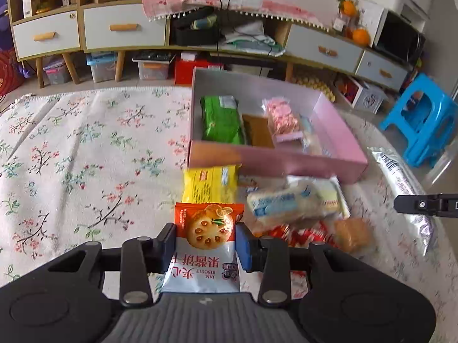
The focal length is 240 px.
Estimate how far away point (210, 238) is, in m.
0.144
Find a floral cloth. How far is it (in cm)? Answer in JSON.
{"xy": [64, 161], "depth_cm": 26.1}
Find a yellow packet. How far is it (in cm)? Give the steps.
Location: (210, 182)
Opposite edges: (184, 184), (237, 184)
Apparent span = 237 - 184 = 53 px
Physical span ≈ 5.5 cm
Depth = focal length × physical span / apparent span = 240 × 5.5 / 53 = 24.9 cm
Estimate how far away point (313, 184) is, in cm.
27.0
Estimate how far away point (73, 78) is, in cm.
98.0
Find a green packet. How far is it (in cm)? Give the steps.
Location: (221, 120)
Opposite edges: (202, 121), (242, 119)
Apparent span = √((242 - 202)² + (121 - 119)²) = 40 px
Physical span ≈ 4.9 cm
Depth = focal length × physical span / apparent span = 240 × 4.9 / 40 = 29.4 cm
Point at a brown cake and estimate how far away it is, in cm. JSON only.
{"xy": [352, 237], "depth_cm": 22.0}
